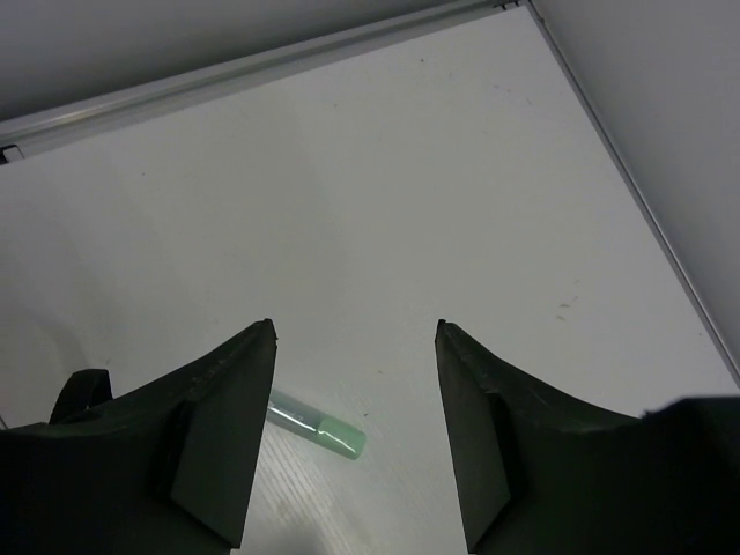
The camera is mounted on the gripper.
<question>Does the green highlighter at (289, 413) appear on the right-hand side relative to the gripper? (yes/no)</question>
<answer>no</answer>
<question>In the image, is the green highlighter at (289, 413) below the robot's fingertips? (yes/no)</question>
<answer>yes</answer>
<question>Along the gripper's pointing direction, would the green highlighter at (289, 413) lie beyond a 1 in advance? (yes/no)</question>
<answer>yes</answer>
